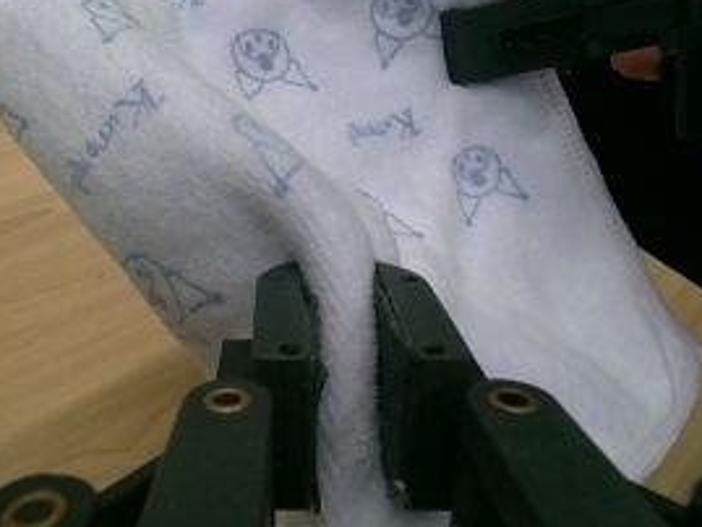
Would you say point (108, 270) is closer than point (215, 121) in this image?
No

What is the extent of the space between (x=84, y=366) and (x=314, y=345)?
0.206 m

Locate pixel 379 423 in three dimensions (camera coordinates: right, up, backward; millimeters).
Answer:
(4, -26, -93)

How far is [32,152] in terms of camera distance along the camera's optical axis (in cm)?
12.0

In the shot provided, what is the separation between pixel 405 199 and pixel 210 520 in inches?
5.33

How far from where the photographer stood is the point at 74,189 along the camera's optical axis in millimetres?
117

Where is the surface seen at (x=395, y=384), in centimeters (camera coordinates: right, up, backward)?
(0.6, -1.8, -8.5)

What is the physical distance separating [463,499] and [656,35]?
0.136 metres

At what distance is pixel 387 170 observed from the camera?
0.179m

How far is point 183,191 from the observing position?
10.8cm

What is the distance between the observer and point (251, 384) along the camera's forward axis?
0.073 metres

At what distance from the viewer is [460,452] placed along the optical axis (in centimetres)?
8.0

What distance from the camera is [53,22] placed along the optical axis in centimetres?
12.0

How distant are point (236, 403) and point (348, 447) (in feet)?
0.087

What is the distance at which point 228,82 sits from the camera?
16.7cm

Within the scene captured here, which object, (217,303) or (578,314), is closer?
(217,303)

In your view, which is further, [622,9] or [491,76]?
[491,76]

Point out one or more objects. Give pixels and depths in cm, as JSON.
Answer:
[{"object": "cloth", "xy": [348, 387], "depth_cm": 9.3}]
